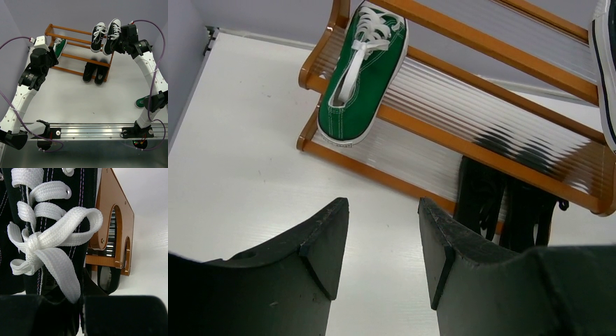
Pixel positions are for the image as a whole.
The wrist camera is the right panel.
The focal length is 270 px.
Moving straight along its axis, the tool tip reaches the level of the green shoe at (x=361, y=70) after 23 centimetres.
